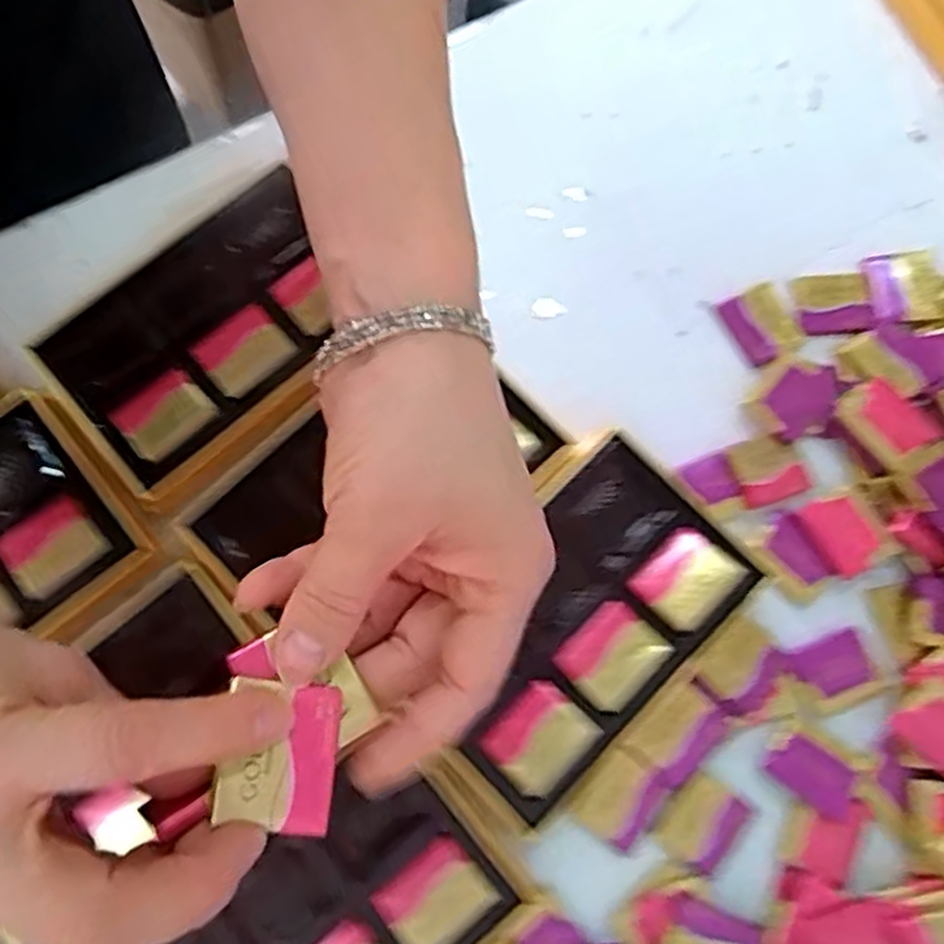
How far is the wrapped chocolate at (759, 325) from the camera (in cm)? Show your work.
Edge pixels: (739, 293), (780, 357)
Real size ≈ 4.0 cm
Size in pixels = sqrt((780 - 739)^2 + (357 - 293)^2) = 76 px
Focal length ≈ 790 px
Distance = focal length * real size / size in pixels = 790 * 4.0 / 76 = 41.6 cm
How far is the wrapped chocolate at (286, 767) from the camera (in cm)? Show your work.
Edge pixels: (310, 684), (311, 838)
Real size ≈ 4.2 cm
Size in pixels = sqrt((311 - 310)^2 + (838 - 684)^2) = 154 px
Distance = focal length * real size / size in pixels = 790 * 4.2 / 154 = 21.5 cm
